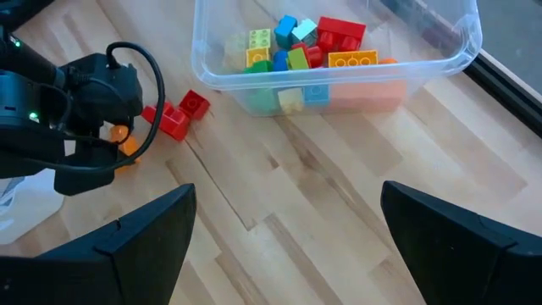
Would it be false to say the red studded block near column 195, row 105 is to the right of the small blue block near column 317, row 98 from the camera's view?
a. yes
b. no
a
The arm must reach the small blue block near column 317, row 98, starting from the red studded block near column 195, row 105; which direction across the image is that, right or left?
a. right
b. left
a
